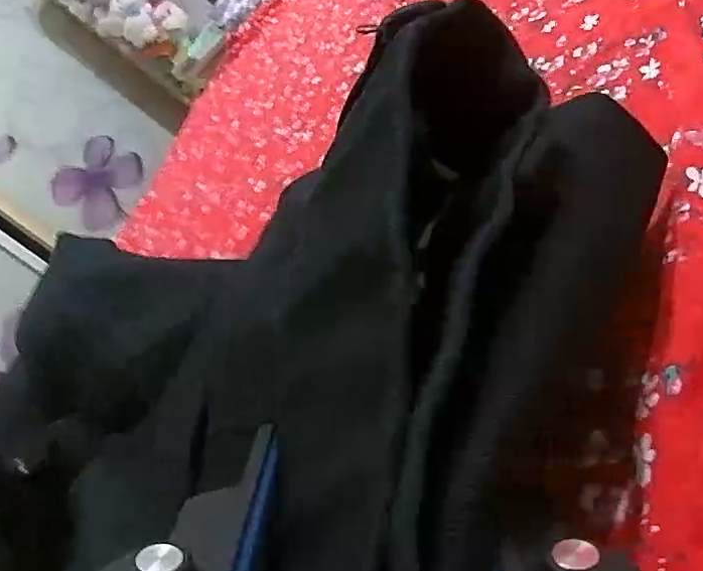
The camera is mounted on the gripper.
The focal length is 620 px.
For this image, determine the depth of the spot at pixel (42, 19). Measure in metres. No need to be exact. 1.9 metres.
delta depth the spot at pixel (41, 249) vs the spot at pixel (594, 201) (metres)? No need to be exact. 1.6 metres.
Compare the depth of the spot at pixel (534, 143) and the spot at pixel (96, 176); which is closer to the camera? The spot at pixel (534, 143).
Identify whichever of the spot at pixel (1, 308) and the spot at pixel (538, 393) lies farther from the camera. The spot at pixel (1, 308).
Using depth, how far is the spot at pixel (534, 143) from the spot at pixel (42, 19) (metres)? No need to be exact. 2.3 metres.
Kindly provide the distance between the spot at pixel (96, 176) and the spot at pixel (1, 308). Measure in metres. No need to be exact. 0.5 metres.
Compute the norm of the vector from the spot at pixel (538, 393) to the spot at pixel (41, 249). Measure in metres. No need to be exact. 1.9 metres.
